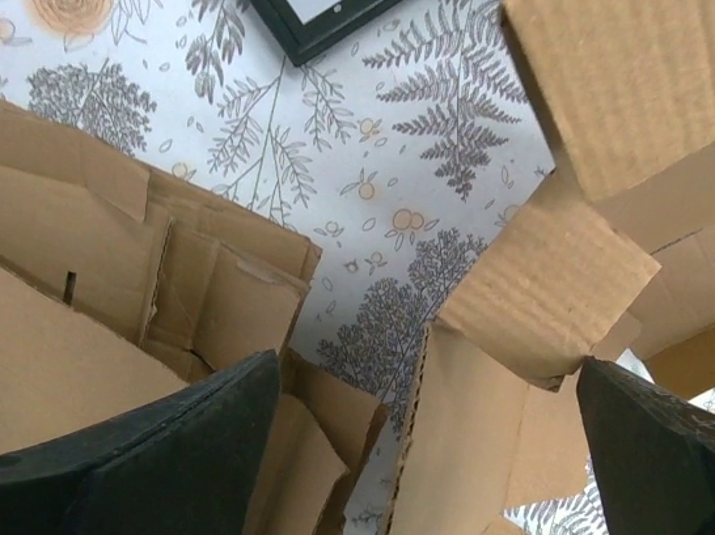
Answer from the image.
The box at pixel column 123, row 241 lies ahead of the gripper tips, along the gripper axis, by 102 mm.
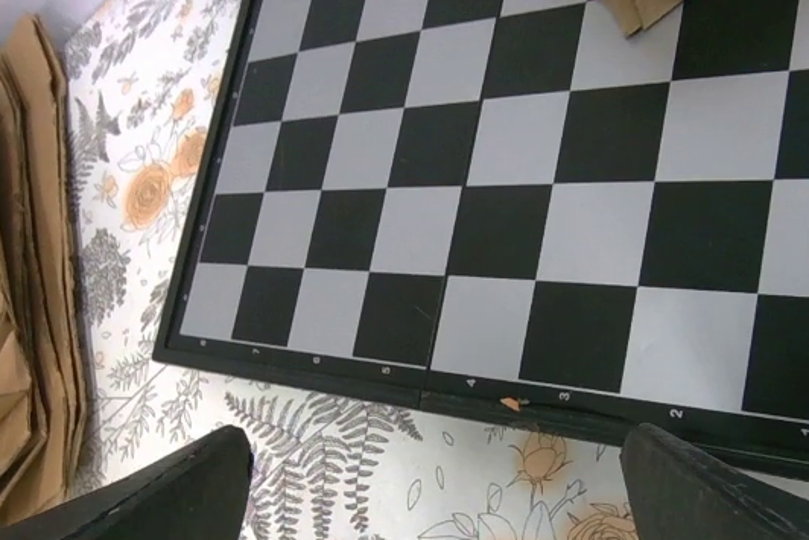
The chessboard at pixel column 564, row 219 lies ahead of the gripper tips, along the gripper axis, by 102 mm.
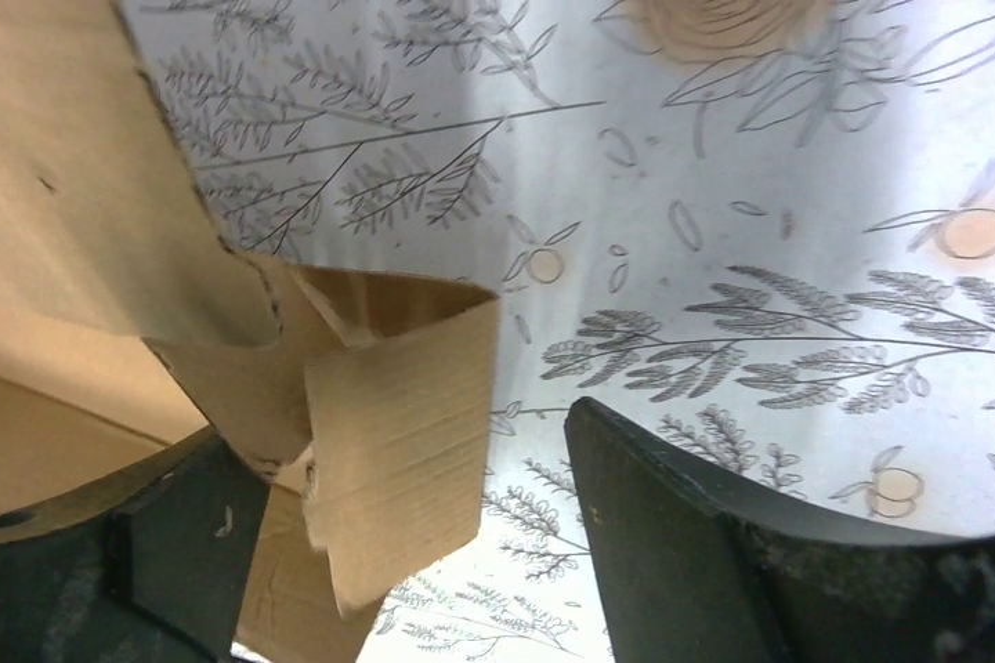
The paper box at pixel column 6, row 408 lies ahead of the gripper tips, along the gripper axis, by 49 mm.
